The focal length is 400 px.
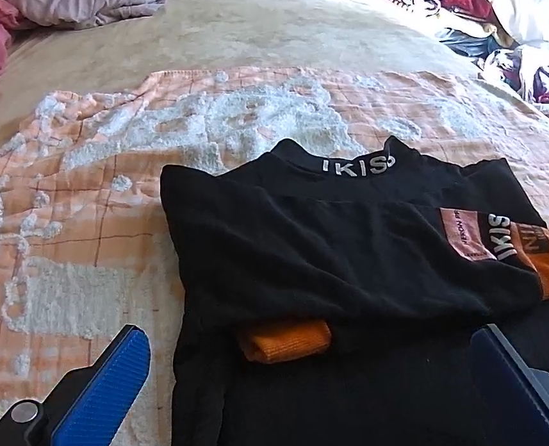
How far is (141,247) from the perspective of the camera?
0.313 m

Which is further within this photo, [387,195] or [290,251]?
[387,195]

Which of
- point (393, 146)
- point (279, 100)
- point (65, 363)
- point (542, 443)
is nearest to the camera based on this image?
point (542, 443)

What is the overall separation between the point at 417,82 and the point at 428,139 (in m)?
0.225

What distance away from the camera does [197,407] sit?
0.202m

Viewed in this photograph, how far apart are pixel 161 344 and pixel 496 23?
1945mm

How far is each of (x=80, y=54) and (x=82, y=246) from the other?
1.986 ft

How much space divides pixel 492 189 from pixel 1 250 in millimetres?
491

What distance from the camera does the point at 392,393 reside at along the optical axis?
0.219 m

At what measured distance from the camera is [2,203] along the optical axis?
30.9 cm

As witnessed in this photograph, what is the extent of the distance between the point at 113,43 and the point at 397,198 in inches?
28.30

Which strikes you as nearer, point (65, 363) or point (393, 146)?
point (65, 363)

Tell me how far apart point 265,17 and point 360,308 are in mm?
943

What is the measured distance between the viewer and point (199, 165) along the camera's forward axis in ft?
1.318

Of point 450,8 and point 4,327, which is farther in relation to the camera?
point 450,8

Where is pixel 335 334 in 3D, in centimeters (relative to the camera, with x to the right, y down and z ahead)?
(3.8, 7.0, 24.1)

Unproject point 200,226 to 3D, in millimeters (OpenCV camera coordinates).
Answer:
(-54, 3, 288)

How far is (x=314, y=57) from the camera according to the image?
0.721m

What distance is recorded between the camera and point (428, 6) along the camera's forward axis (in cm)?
140.5

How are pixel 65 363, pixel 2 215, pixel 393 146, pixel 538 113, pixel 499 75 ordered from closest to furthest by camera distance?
pixel 65 363
pixel 2 215
pixel 393 146
pixel 538 113
pixel 499 75

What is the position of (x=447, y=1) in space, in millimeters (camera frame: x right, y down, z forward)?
(751, -993, 1437)

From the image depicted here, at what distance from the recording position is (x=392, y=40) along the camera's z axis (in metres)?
0.877

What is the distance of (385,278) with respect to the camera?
287 millimetres
